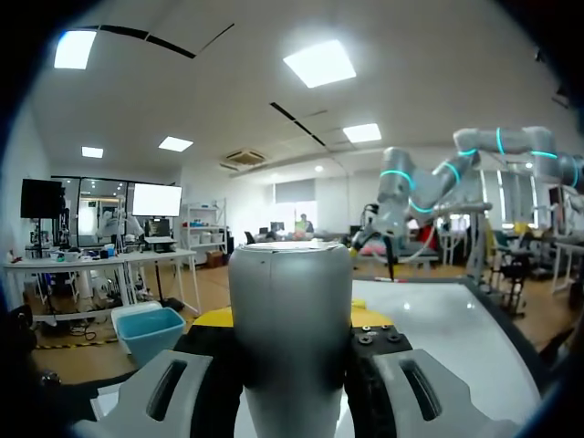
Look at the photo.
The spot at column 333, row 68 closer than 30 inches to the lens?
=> No
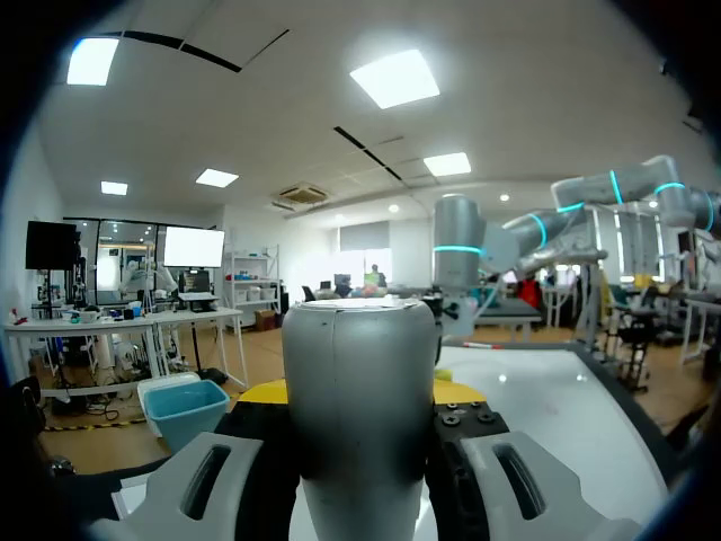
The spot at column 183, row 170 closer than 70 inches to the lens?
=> No
